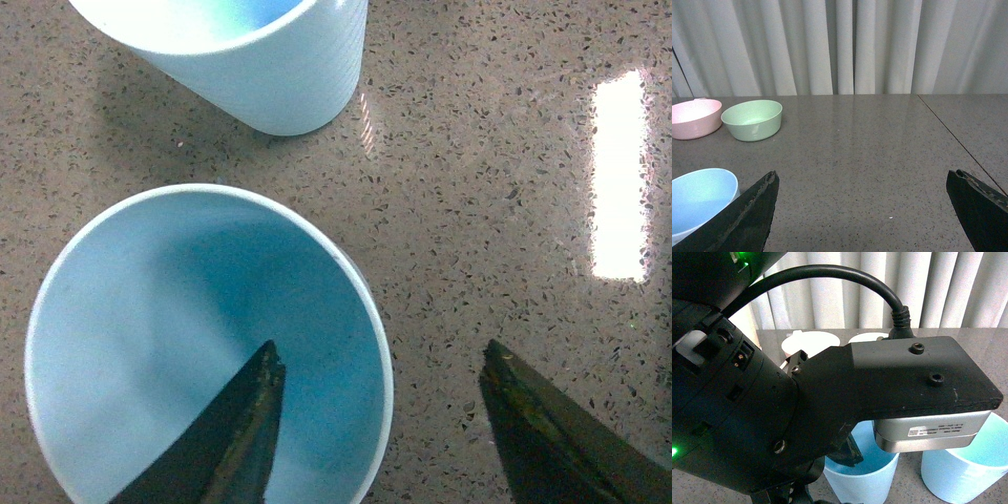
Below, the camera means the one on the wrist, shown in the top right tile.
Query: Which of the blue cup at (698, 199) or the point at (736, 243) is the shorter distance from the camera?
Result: the point at (736, 243)
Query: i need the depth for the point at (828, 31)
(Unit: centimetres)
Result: 56.3 centimetres
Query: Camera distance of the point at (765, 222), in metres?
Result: 0.086 metres
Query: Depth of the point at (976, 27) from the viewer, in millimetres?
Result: 577 millimetres
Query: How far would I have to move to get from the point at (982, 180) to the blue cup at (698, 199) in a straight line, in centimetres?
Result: 38.3 centimetres
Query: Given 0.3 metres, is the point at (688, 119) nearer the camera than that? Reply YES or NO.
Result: NO
